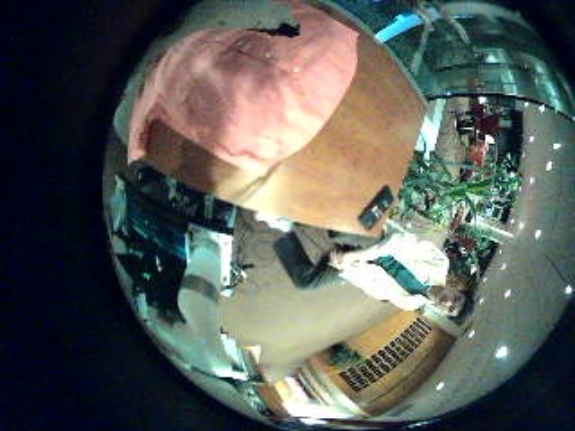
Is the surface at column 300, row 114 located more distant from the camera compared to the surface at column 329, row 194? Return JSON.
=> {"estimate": false}
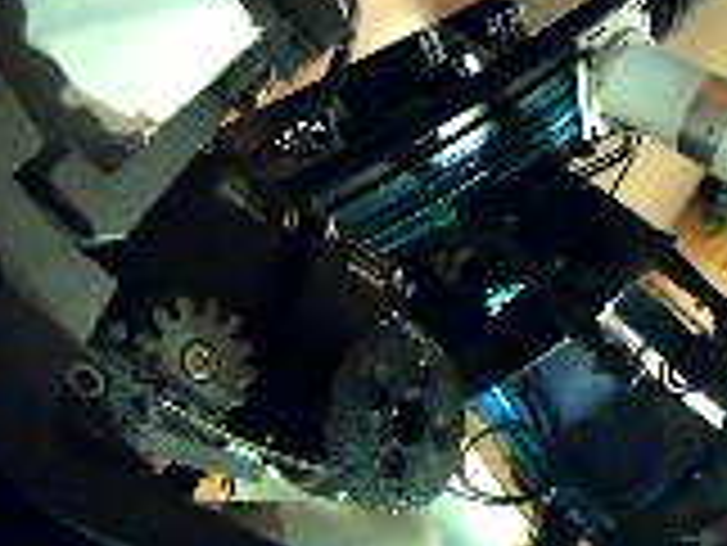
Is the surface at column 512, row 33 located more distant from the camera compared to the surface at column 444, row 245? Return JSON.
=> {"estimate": false}
